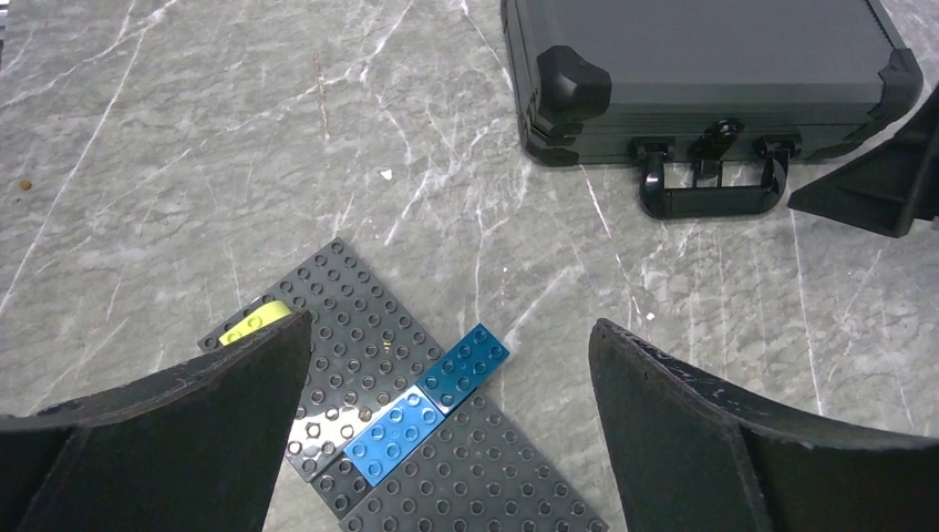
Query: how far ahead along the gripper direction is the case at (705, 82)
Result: 26.7 centimetres
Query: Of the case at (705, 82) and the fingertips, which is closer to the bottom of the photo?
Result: the fingertips
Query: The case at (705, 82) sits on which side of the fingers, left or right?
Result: right
